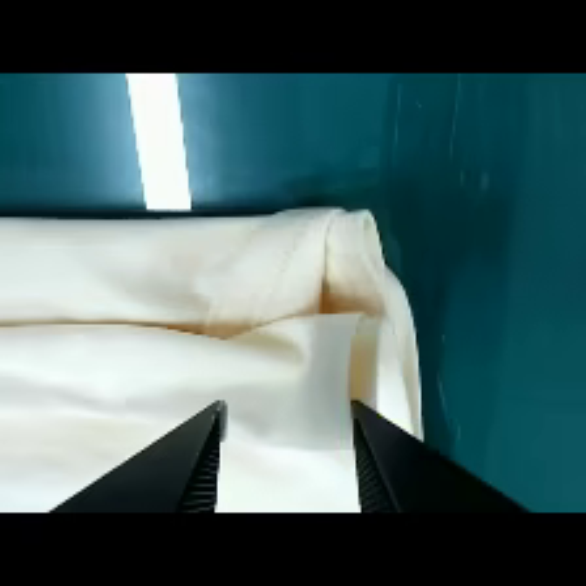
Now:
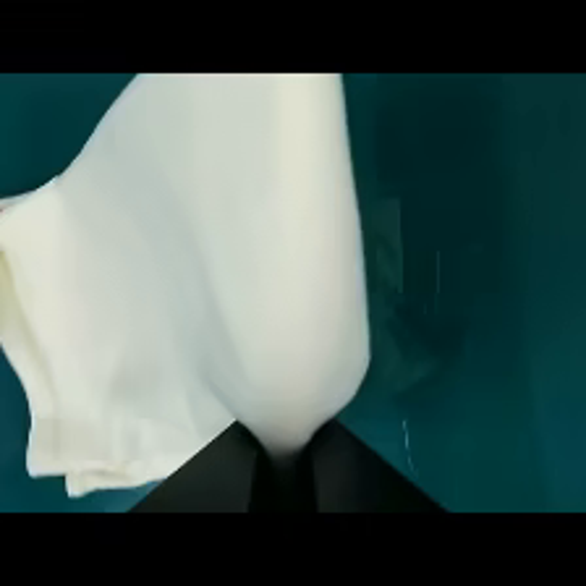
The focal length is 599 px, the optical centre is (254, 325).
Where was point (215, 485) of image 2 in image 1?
on the gripper
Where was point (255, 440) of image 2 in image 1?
on the gripper
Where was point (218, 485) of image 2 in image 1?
on the gripper
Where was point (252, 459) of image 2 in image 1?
on the gripper
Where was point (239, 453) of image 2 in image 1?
on the gripper
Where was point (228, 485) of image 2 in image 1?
on the gripper
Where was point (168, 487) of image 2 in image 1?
on the gripper
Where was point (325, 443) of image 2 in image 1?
on the gripper
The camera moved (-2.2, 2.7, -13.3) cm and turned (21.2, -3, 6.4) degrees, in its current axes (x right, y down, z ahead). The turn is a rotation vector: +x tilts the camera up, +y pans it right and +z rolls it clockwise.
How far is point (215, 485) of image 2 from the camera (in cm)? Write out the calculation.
Match in image 1: it moves with the camera, so can't triangulate
Estimated depth ≈ 11.5 cm
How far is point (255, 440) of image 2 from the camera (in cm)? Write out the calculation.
Match in image 1: it moves with the camera, so can't triangulate
Estimated depth ≈ 13.9 cm
